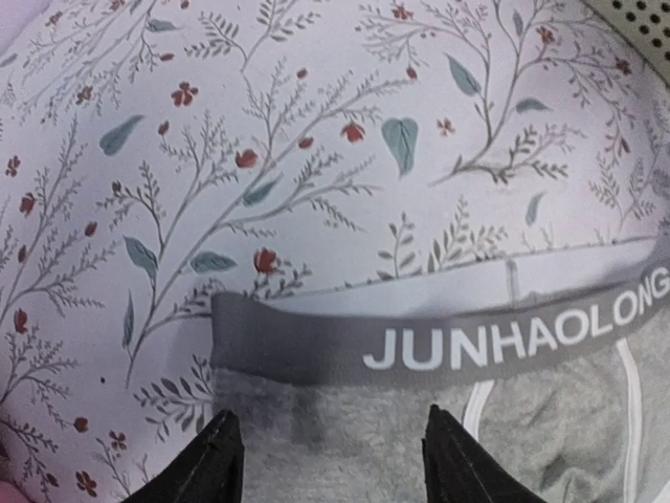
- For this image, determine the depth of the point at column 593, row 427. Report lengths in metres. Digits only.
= 0.15
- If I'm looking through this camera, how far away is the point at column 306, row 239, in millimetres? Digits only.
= 165
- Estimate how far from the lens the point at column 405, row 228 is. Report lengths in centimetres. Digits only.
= 17
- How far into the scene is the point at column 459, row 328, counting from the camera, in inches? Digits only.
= 6
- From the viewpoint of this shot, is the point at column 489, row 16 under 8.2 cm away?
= No
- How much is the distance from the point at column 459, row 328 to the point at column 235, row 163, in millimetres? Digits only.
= 135
